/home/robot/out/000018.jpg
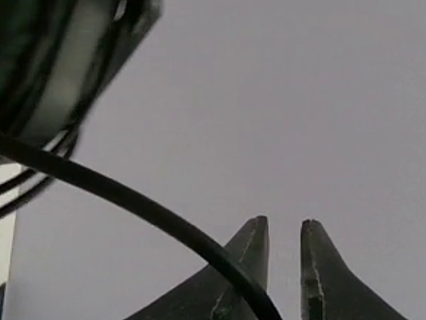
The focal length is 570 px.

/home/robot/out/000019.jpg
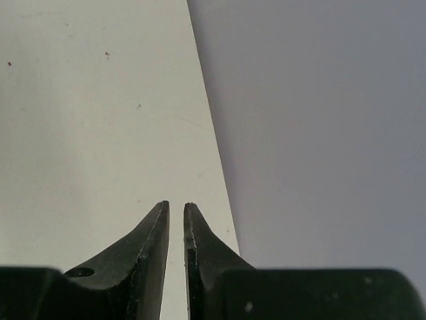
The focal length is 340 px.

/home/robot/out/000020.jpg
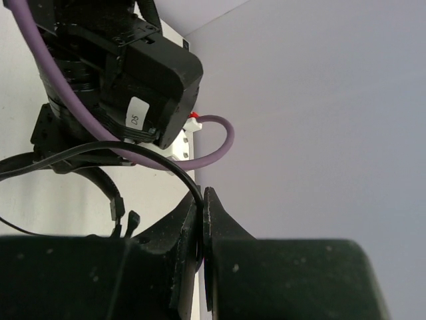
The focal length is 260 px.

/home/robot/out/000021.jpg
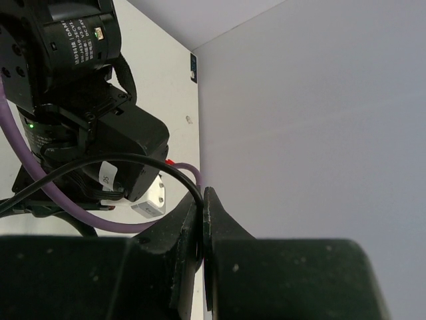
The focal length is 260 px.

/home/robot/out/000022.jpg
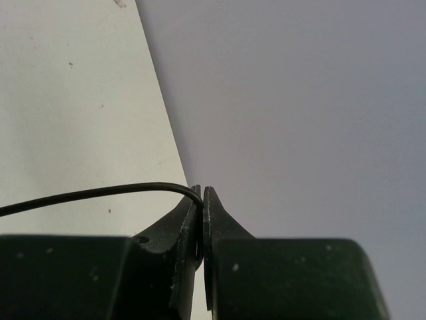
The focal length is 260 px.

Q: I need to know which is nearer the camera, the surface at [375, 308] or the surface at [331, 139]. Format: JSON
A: {"estimate": "surface at [375, 308]"}
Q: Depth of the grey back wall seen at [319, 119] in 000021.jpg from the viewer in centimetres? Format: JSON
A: {"estimate_cm": 66}
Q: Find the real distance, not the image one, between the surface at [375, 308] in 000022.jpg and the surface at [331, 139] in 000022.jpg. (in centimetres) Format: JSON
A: {"estimate_cm": 46}
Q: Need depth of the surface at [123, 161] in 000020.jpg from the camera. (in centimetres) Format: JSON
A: {"estimate_cm": 27}
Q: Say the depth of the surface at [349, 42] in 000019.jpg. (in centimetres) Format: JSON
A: {"estimate_cm": 51}
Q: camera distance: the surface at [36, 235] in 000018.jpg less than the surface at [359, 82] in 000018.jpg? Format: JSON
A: {"estimate": false}
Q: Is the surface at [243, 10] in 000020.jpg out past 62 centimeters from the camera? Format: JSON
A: {"estimate": true}
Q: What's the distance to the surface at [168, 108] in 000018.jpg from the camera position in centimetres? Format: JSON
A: {"estimate_cm": 70}
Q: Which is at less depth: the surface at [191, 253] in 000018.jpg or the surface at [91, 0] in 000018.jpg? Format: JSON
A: {"estimate": "surface at [91, 0] in 000018.jpg"}
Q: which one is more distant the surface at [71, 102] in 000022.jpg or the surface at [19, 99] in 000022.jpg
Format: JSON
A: {"estimate": "surface at [71, 102] in 000022.jpg"}
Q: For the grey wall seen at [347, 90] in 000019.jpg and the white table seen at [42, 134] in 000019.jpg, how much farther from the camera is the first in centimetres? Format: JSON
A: {"estimate_cm": 10}
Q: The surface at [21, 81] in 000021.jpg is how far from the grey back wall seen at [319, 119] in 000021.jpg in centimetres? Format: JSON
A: {"estimate_cm": 63}
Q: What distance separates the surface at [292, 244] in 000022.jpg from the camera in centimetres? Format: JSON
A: {"estimate_cm": 3}
